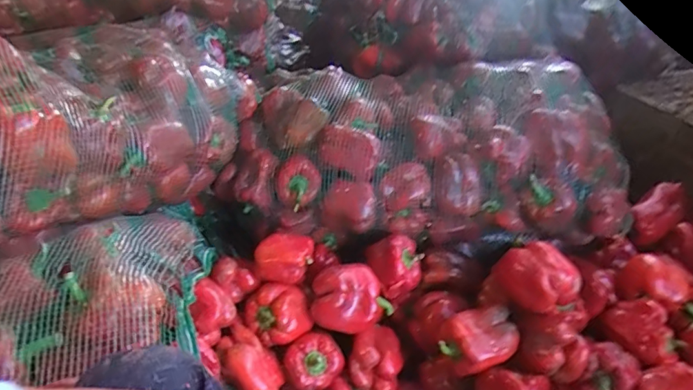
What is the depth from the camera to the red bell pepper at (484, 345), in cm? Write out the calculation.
Opposite edges: (443, 354), (514, 324)
Physical size across the line of sight: about 12.0 cm
Apparent size = sqrt((514 - 443)^2 + (354 - 324)^2) = 77 px
Focal length: about 480 px
Depth = focal length * physical size / apparent size = 480 * 12.0 / 77 = 74.8 cm
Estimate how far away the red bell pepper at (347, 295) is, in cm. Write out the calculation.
Opposite edges: (310, 309), (384, 309)
Physical size across the line of sight: about 12.2 cm
Apparent size = 384 - 310 = 74 px
Depth = focal length * physical size / apparent size = 480 * 12.2 / 74 = 79.1 cm
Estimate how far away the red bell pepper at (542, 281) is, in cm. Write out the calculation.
Opposite edges: (510, 249), (566, 305)
Physical size across the line of sight: about 12.5 cm
Apparent size = sqrt((566 - 510)^2 + (305 - 249)^2) = 79 px
Depth = focal length * physical size / apparent size = 480 * 12.5 / 79 = 75.9 cm
